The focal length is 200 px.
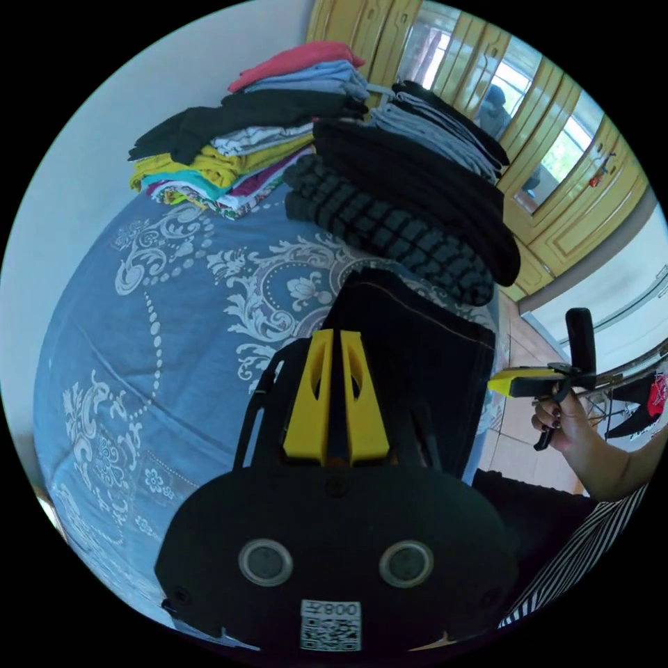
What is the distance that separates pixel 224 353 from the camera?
256 millimetres

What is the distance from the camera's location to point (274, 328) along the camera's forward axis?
280 millimetres

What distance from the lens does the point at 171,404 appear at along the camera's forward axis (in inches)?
8.52

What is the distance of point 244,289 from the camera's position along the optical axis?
0.291m

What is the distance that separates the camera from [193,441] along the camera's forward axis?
0.678 feet

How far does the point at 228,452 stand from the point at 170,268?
0.350m

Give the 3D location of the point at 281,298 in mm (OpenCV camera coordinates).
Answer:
(-86, -65, 296)

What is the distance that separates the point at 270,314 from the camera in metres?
0.285

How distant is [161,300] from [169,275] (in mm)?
56

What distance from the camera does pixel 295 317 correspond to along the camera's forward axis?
0.290 meters

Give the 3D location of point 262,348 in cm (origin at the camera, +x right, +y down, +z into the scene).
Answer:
(-10.5, 1.2, 26.8)

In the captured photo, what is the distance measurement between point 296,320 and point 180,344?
0.190m

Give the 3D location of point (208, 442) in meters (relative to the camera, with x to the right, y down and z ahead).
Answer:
(-0.174, 0.139, 0.211)

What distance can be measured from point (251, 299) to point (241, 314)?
2.9 centimetres

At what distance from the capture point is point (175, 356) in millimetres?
240

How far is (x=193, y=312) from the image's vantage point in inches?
10.49
